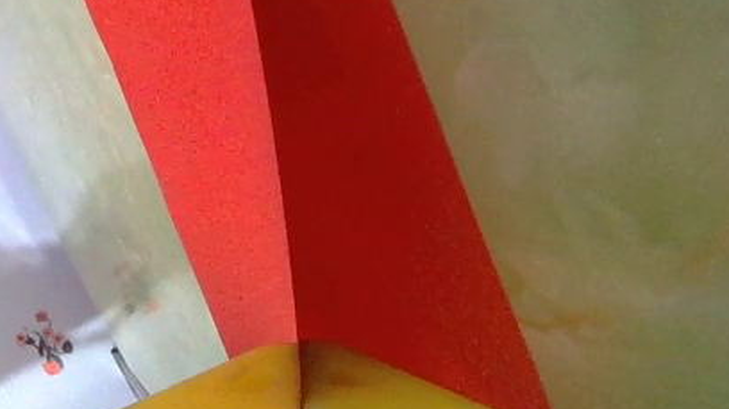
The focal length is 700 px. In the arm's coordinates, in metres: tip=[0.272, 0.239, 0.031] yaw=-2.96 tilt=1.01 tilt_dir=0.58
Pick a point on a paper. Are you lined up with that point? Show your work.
Paper: at (249, 33)
Where the gripper would land if lowered straight down: (373, 326)
Gap right in the image ≈ -0.033 m
Gap up in the image ≈ 0.030 m
Image right, in the arm's axes = (cos(yaw), sin(yaw)) = (cos(-2.96), sin(-2.96)) = (-0.984, -0.181)
Image up, in the arm's axes = (-sin(yaw), cos(yaw)) = (0.181, -0.984)
Move = gap right · image right + gap up · image up = -0.033 · (-0.984, -0.181) + 0.030 · (0.181, -0.984) = (0.038, -0.024) m
Goal = tip + move = (0.272, 0.239) + (0.038, -0.024) = (0.310, 0.215) m
Length of the move = √(0.038² + (-0.024)²) = 0.045 m
Lined up (within 0.02 m)? 0.045 ≥ 0.02, so no
